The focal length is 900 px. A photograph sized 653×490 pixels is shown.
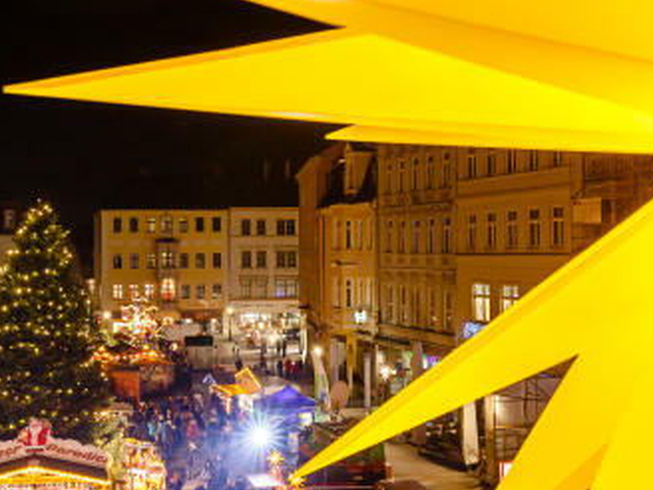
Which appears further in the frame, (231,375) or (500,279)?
(231,375)

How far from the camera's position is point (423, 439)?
109 ft

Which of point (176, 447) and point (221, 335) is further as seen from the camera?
point (221, 335)

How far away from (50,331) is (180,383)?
20.5 m

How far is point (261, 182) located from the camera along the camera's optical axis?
7807 centimetres

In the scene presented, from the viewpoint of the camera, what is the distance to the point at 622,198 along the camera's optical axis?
28.1 m

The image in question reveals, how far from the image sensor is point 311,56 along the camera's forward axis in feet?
8.42

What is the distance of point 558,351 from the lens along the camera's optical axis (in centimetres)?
299

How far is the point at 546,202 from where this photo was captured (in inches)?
1265

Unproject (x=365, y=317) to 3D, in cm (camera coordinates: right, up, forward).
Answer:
(183, -372, 4705)

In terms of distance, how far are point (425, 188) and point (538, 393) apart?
16.6 m

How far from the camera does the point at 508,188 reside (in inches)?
1350

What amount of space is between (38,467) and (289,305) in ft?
182

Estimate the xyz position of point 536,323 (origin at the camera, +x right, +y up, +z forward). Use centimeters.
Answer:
(64, -25, 299)

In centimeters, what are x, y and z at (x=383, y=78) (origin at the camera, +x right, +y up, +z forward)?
(15, 47, 266)

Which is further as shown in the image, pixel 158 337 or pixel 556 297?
pixel 158 337

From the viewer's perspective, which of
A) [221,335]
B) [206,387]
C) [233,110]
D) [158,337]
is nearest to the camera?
[233,110]

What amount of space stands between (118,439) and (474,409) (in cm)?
1146

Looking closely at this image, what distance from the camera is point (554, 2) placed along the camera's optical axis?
1873 millimetres

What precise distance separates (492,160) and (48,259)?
1710 centimetres

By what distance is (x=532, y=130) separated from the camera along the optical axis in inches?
124

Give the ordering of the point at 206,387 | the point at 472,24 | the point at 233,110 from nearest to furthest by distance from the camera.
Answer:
the point at 472,24 < the point at 233,110 < the point at 206,387

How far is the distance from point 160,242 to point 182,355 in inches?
873
